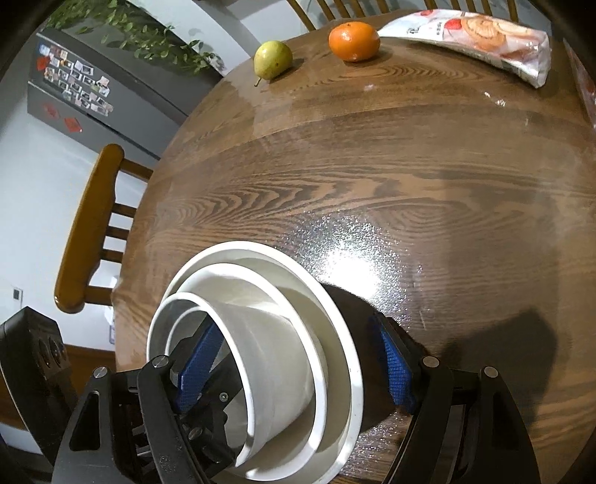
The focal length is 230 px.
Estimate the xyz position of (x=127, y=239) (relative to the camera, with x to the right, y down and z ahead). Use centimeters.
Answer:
(-33.6, -3.0, 36.8)

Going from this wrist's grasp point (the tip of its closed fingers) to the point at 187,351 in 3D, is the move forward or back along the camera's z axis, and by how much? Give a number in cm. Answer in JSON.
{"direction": "back", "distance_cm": 4.7}

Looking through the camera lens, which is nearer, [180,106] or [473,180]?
[473,180]

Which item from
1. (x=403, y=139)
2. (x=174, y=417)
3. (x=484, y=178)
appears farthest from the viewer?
(x=403, y=139)

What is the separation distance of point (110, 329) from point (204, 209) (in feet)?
5.671

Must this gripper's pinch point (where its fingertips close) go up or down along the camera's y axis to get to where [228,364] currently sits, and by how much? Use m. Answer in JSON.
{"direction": "down", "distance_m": 0.019}

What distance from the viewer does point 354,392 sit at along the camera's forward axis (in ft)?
0.219

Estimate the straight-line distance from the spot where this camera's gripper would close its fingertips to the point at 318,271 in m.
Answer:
0.033

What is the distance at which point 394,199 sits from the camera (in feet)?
0.441

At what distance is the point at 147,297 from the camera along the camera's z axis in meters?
0.257

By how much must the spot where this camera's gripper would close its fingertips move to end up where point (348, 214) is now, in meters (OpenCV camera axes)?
(0.034, -0.063, 0.018)

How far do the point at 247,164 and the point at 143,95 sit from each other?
3.246ft

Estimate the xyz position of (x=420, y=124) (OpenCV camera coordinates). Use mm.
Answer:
(95, -99, 137)

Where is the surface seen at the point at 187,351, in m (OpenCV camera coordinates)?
(-0.045, 0.041, 0.082)

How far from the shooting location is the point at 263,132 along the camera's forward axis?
0.742ft

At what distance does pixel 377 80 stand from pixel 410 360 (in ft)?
0.780

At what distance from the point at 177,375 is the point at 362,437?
109 mm

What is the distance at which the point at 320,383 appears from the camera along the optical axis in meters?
0.074

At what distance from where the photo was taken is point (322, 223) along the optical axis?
0.512 ft

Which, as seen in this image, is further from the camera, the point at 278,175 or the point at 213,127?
the point at 213,127

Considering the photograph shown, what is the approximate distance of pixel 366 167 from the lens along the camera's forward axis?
15.1 cm

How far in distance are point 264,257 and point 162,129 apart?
1206 millimetres

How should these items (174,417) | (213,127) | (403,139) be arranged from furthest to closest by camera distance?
1. (213,127)
2. (403,139)
3. (174,417)

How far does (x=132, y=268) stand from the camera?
31.3cm

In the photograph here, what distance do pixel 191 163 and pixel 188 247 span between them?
148 mm

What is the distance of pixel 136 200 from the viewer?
4.568ft

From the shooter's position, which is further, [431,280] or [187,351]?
[431,280]
